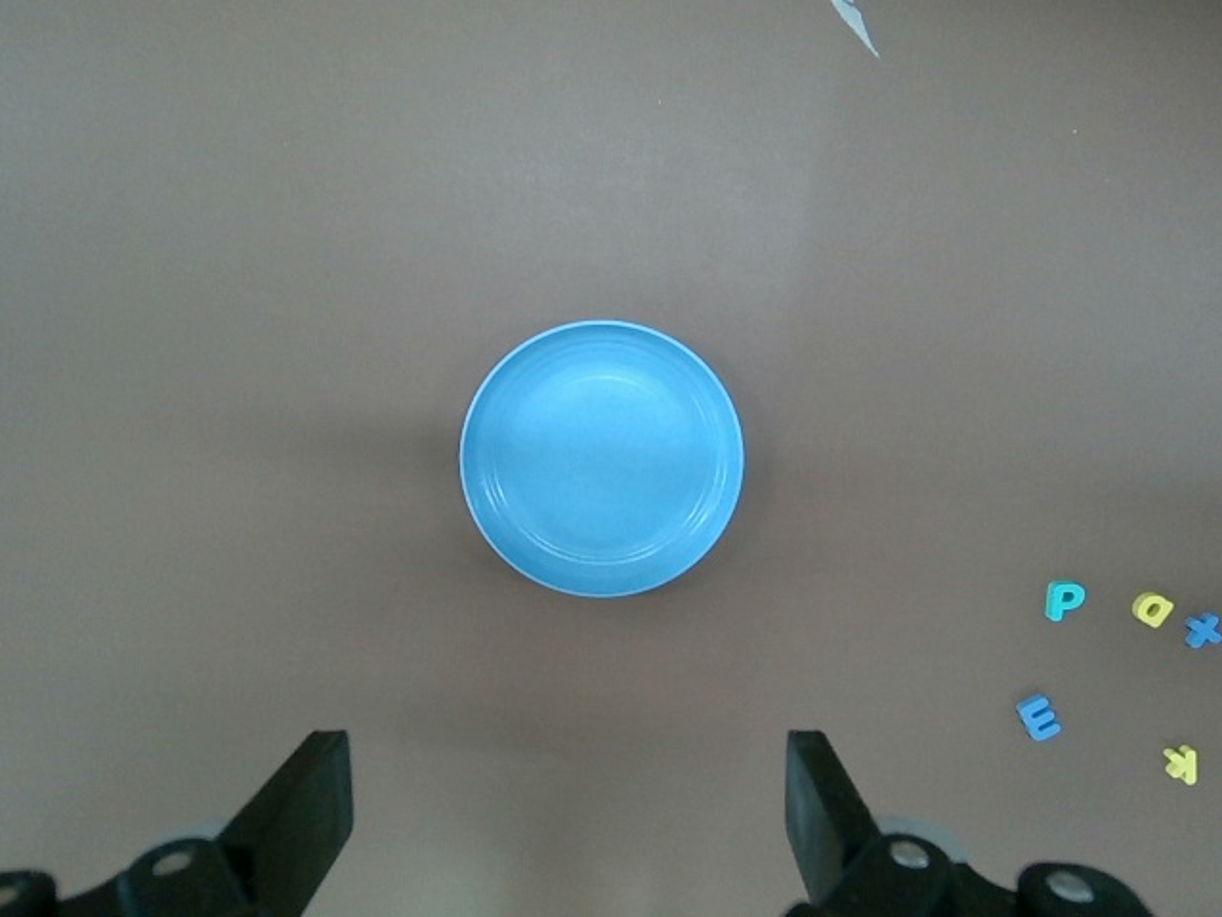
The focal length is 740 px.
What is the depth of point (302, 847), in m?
0.128
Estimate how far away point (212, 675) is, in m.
0.565
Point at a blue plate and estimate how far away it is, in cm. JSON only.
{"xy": [600, 453], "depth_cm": 53.4}
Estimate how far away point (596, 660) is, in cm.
57.4
